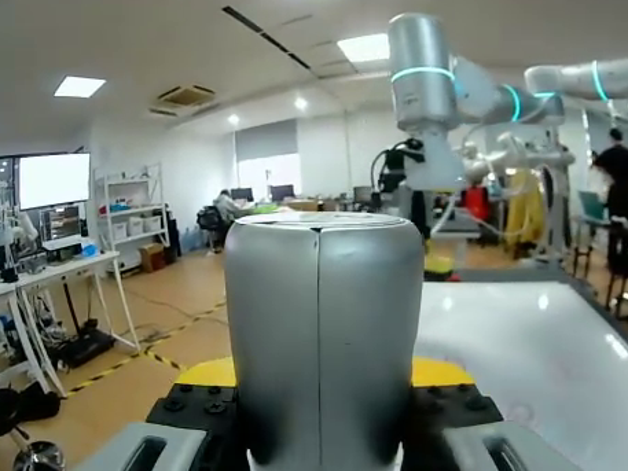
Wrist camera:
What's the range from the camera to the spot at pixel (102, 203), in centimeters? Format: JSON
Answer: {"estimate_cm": 365.4}
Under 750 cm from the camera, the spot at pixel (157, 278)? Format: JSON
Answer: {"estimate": true}
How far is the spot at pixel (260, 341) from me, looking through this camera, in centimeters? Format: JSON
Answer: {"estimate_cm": 6.6}
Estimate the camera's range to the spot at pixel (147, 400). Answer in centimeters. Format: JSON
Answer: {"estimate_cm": 122.5}
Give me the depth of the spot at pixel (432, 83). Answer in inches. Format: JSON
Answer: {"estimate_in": 13.1}
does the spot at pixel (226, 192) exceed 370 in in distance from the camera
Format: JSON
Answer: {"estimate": false}
